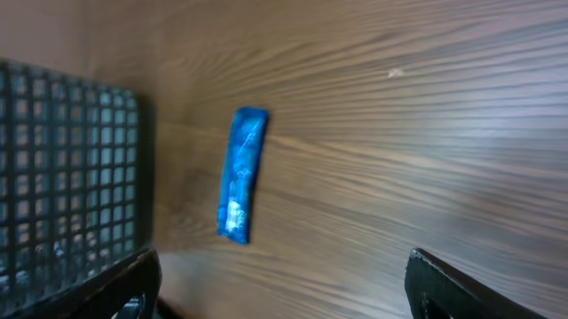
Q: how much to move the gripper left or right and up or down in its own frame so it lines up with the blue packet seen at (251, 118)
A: 4.2 centimetres to the left; 4.1 centimetres down
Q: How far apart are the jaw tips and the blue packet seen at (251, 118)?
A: 30.9 centimetres
